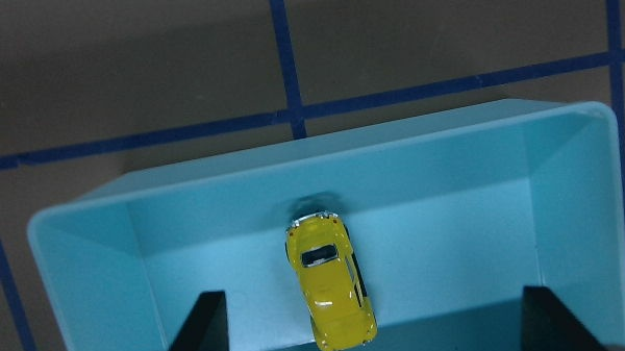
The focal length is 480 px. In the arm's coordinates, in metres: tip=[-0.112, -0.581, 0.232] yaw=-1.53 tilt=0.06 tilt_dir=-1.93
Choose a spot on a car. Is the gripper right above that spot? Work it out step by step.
Car: pixel (318, 245)
Where the gripper would land: (337, 170)
Offset right in the image ~ -0.017 m
Offset up in the image ~ -0.047 m
Image right, in the arm's axes = (cos(yaw), sin(yaw)) = (cos(-1.53), sin(-1.53)) = (0.041, -0.999)
Image up, in the arm's axes = (-sin(yaw), cos(yaw)) = (0.999, 0.041)
Move = offset right * image right + offset up * image up = -0.017 * (0.041, -0.999) + (-0.047) * (0.999, 0.041) = (-0.048, 0.015) m
Goal = tip + move = (-0.112, -0.581) + (-0.048, 0.015) = (-0.160, -0.566) m
Distance to move = sqrt((-0.048)**2 + 0.015**2) = 0.050 m
Lined up (within 0.02 m)? 0.050 >= 0.02, so no
